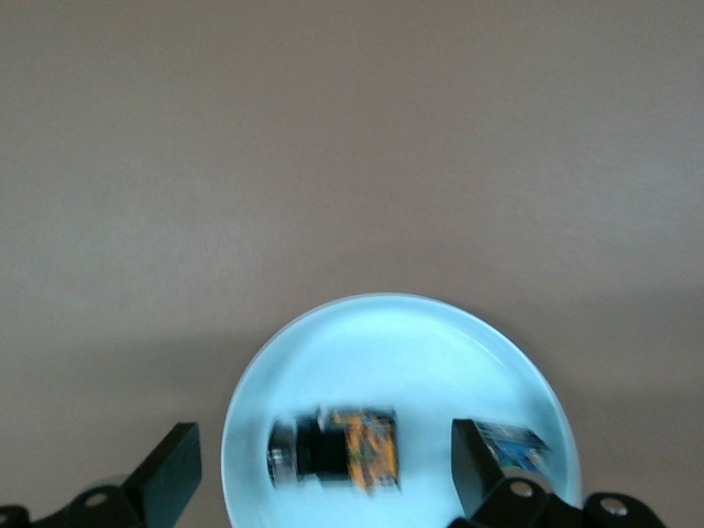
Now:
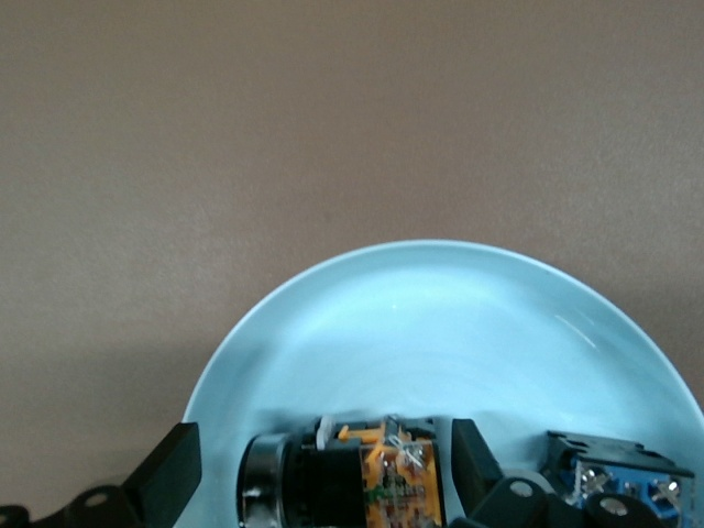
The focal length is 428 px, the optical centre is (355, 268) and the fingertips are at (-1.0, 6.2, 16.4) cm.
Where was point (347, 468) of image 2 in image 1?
[337, 441]
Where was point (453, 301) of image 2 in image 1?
[411, 332]
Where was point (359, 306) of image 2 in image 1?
[348, 332]
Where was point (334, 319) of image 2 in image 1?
[332, 341]
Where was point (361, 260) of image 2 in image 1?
[350, 305]
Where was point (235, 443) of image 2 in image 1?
[265, 420]
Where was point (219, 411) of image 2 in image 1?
[255, 397]
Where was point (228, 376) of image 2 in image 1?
[261, 375]
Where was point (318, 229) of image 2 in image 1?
[320, 278]
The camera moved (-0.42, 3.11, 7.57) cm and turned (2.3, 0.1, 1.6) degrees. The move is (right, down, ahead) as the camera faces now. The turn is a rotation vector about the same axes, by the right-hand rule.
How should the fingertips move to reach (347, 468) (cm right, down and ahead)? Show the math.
Match in image 1: (337, 441)
Lens distortion: small
With the camera's turn undone = (337, 441) rotated by (-2.3, -0.1, -1.6) degrees = (341, 462)
Shift in x = 341 - 347 = -6 px, too small to triangulate
Depth by eye ≈ 13.8 cm
Right of the camera = (x - centre x) * depth / focal length = (347 - 355) * 13.8 / 428 = -0.3 cm
Down from the camera = (y - centre y) * depth / focal length = (468 - 268) * 13.8 / 428 = 6.4 cm
From the fingertips = (right, down, depth) - fingertips = (-0.3, 6.4, 13.8) - (-1.0, 6.2, 16.4) = (0.7, 0.2, -2.6) cm
Would closing now pinch that exact spot? maybe
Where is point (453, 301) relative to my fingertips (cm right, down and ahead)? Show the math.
Match in image 1: (411, 332)
Lens distortion: small
With the camera's turn undone = (411, 332) rotated by (-2.3, -0.1, -1.6) degrees = (413, 348)
Shift in y = 348 - 301 = 47 px
Pixels from centre = 348 - 268 = 80 px
Depth = (focal length * move down - pixels from centre * move ahead) / shift = (428 * 3.11 - 80 * 7.57) / 47 = (1331.08 - 605.6) / 47 = 725.48 / 47 = 15.4 cm
Right of the camera = (x - centre x) * depth / focal length = (453 - 355) * 15.4 / 428 = 3.5 cm
Down from the camera = (y - centre y) * depth / focal length = (301 - 268) * 15.4 / 428 = 1.2 cm
From the fingertips = (right, down, depth) - fingertips = (3.5, 1.2, 15.4) - (-1.0, 6.2, 16.4) = (4.5, -5.0, -1.0) cm
Would closing now pinch that exact spot? no
